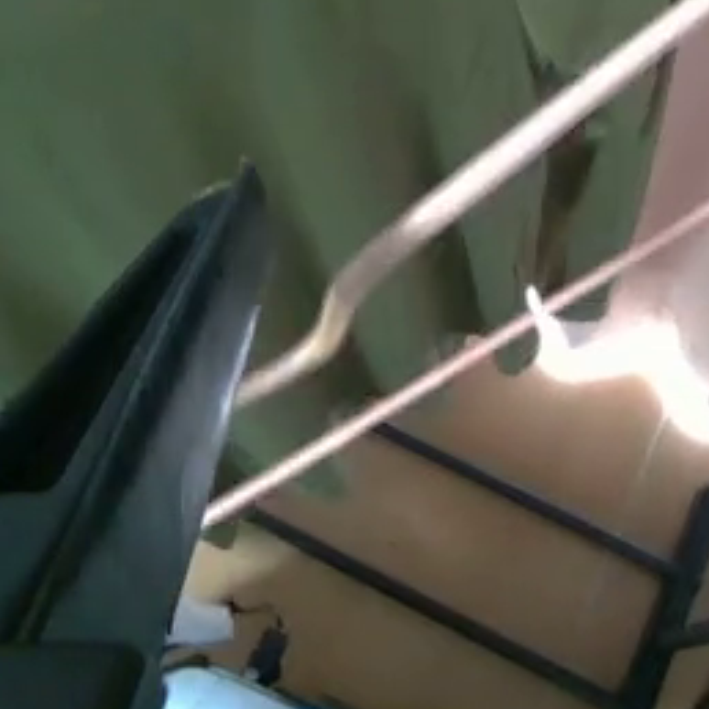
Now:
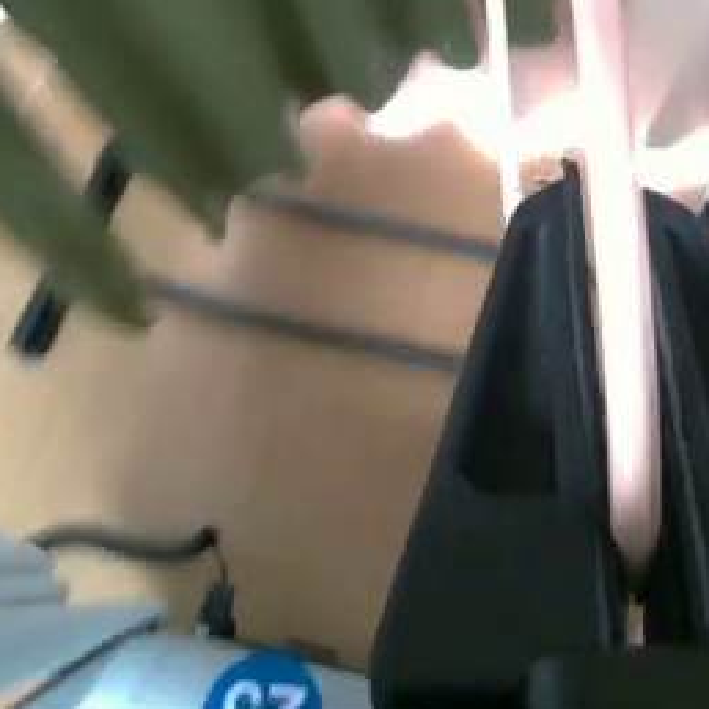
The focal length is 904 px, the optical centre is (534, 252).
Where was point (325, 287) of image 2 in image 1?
[373, 503]
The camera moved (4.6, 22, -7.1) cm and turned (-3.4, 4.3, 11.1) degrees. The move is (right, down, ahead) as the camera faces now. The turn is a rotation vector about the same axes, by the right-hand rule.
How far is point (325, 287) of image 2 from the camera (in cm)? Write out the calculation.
In image 1: (373, 503)
Lens distortion: small
Corrected for the turn = (373, 503) rotated by (3.4, -4.3, -11.1) degrees = (352, 482)
Shift in y = 482 − 287 = 195 px
Pixels from centre = 482 − 252 = 230 px
Depth = (focal length × move down − pixels from centre × move ahead) / shift = (904 × 22 − 230 × (-7.1)) / 195 = (19888 − (-1633)) / 195 = 21521 / 195 = 110.4 cm
